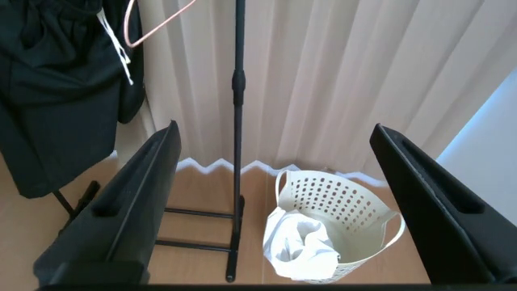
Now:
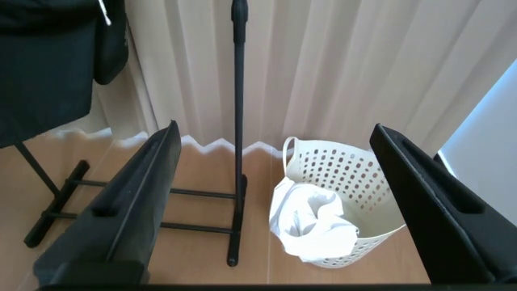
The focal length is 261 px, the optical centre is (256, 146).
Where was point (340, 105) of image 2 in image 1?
[330, 134]
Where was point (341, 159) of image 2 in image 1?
[329, 186]
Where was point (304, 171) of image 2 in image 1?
[296, 196]
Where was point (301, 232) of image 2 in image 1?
[291, 256]
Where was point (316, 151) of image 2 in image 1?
[306, 179]
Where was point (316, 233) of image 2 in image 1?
[303, 258]
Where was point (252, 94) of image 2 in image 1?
[250, 123]
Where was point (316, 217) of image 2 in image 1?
[303, 244]
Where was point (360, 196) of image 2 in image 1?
[346, 218]
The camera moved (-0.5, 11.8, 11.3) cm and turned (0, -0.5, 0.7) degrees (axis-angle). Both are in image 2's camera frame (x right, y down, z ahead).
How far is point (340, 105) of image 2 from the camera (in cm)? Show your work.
Same point in image 1: (330, 134)
Lens distortion: small
With the camera's turn undone = (330, 134) rotated by (0, 0.5, -0.7) degrees = (332, 133)
Parallax in y = 133 - 105 = 28 px
Pixels from centre = 133 - 146 = -13 px
Depth = (focal length × move down - pixels from centre × move ahead) / parallax = (261 × 11.8 - (-13) × 11.3) / 28 = (3079.8 - (-146.9)) / 28 = 3226.7 / 28 = 115.2 cm
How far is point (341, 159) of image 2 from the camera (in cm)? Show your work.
Same point in image 1: (329, 186)
Lens distortion: small
With the camera's turn undone = (329, 186) rotated by (0, 0.5, -0.7) degrees = (332, 185)
Parallax in y = 185 - 159 = 26 px
Pixels from centre = 185 - 146 = 39 px
Depth = (focal length × move down - pixels from centre × move ahead) / parallax = (261 × 11.8 - 39 × 11.3) / 26 = (3079.8 - 440.7) / 26 = 2639.1 / 26 = 101.5 cm
